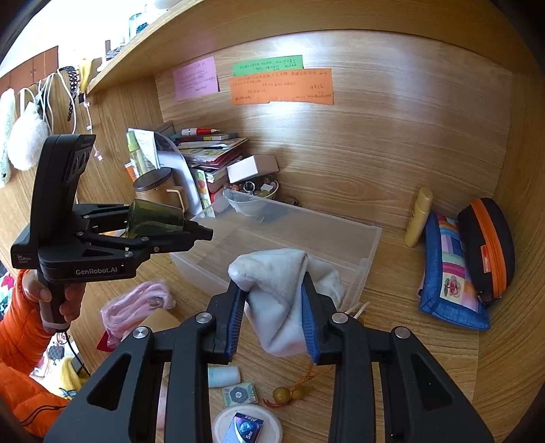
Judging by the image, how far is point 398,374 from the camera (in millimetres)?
47

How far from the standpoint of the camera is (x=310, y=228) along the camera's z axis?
1.022ft

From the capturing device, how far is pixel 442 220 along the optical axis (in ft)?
0.815

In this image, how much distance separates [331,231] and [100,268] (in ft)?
0.901

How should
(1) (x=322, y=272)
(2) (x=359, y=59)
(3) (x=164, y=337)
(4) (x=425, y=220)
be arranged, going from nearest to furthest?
(3) (x=164, y=337) → (1) (x=322, y=272) → (2) (x=359, y=59) → (4) (x=425, y=220)

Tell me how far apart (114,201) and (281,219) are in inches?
17.18

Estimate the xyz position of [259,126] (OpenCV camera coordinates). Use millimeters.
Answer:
(-19, -197, 385)

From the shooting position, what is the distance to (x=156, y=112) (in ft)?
1.519

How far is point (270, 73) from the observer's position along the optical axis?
0.985ft

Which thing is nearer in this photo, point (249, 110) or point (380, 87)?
point (380, 87)

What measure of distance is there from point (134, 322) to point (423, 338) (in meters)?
0.371

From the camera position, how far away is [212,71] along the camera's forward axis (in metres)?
0.342

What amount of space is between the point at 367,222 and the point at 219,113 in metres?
0.385

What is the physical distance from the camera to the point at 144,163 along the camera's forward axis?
39.7 cm

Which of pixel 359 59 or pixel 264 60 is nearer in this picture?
pixel 359 59

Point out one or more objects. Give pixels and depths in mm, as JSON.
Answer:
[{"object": "white cloth", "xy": [276, 293], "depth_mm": 102}, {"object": "cup", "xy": [153, 218], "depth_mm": 174}]

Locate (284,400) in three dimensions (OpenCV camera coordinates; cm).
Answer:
(1.6, 17.5, 15.9)

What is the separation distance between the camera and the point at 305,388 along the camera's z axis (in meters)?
0.172
